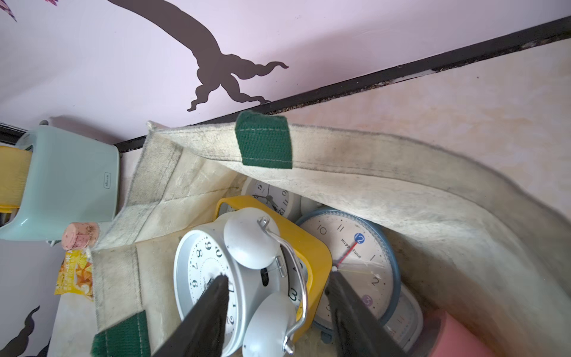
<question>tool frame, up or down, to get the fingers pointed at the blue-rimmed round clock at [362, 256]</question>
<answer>down</answer>
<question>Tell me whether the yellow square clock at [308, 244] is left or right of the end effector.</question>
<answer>right</answer>
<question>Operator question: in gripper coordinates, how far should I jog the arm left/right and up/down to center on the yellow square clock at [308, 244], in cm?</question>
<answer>3.0 centimeters to the right and 6.9 centimeters down</answer>
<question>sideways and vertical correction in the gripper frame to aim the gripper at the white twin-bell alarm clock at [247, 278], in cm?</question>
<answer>2.6 centimeters to the left and 5.4 centimeters down</answer>
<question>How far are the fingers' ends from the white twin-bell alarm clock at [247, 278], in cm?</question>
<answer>7.5 centimeters</answer>
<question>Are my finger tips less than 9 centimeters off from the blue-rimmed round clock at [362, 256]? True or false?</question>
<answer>false</answer>
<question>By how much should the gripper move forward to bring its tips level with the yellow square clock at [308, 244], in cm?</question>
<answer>9.3 centimeters</answer>
